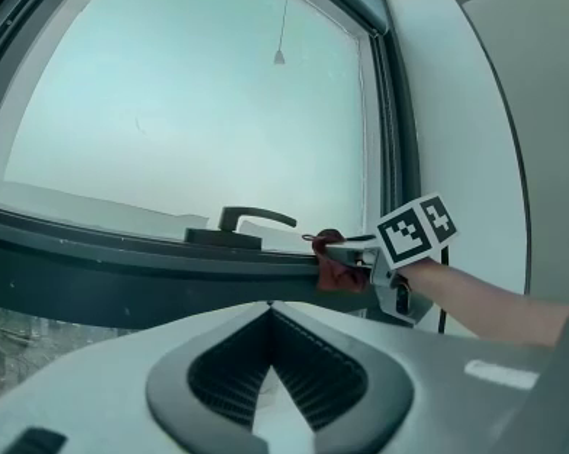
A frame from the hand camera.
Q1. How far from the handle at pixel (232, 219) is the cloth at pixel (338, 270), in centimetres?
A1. Around 18.9cm, point to point.

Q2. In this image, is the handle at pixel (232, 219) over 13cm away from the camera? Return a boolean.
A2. true

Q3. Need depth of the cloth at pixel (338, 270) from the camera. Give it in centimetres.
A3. 35.9cm, roughly.

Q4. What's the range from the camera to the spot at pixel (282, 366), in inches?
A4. It's roughly 4.1in from the lens.

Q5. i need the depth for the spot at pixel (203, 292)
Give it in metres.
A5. It's 0.261m away.

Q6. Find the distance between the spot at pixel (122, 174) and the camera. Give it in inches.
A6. It's roughly 9.9in from the lens.

